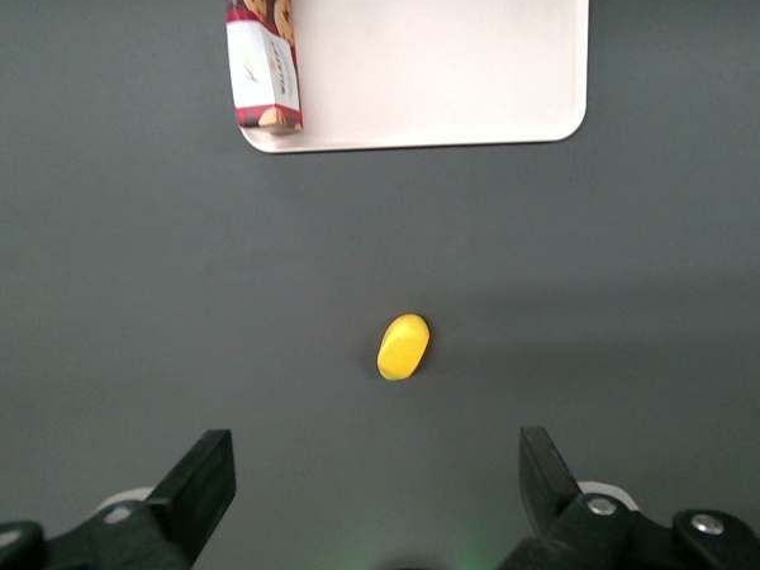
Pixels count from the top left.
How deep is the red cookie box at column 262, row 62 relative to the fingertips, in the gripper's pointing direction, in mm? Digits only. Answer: 339
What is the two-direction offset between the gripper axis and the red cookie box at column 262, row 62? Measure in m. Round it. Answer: 0.12 left, then 0.20 up
